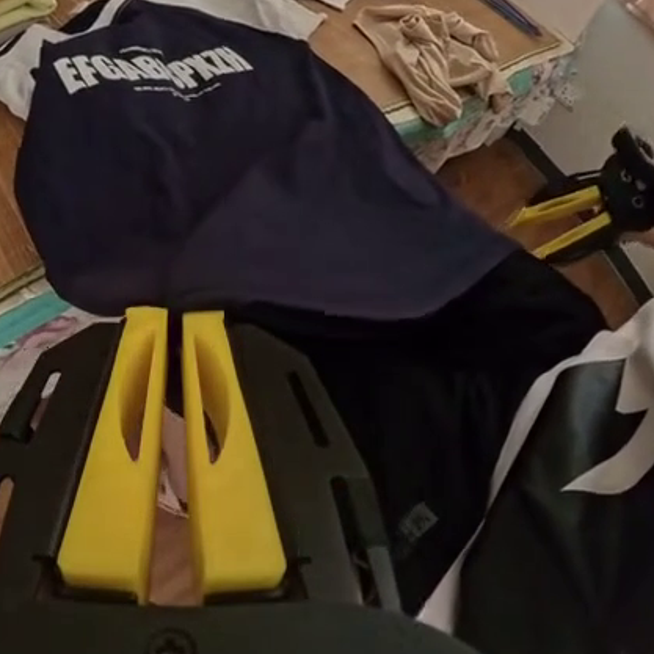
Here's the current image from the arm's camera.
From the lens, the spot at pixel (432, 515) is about thirty-five centimetres away.
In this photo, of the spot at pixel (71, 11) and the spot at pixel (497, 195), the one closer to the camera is the spot at pixel (71, 11).
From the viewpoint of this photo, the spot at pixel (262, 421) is nine centimetres away.
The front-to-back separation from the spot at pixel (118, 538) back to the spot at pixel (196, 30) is fifty centimetres.
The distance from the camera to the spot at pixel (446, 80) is seventy-four centimetres.
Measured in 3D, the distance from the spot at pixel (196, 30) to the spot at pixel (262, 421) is sixty-eight centimetres.
